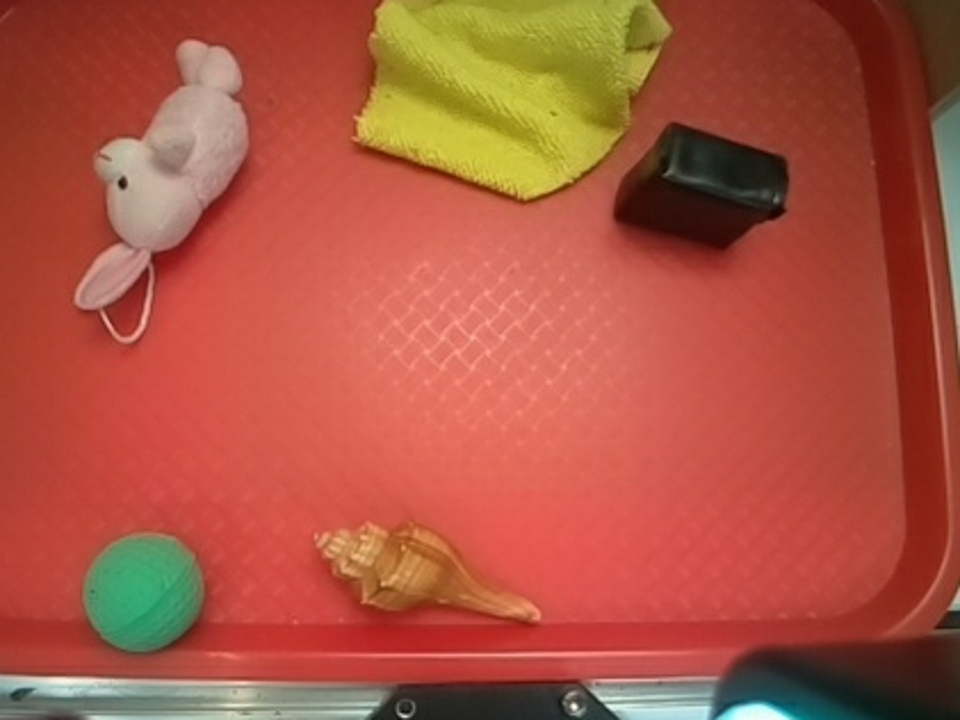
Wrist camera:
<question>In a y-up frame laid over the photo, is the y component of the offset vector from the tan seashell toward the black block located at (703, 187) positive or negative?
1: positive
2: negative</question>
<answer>1</answer>
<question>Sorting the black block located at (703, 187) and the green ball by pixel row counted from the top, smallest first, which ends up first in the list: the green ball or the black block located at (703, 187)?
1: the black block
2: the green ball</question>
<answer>1</answer>
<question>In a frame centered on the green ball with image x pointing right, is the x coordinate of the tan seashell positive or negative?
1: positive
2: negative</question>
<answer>1</answer>
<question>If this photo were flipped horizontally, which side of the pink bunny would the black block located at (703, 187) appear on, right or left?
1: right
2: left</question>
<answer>2</answer>
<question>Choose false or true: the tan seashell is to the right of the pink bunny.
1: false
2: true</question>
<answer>2</answer>
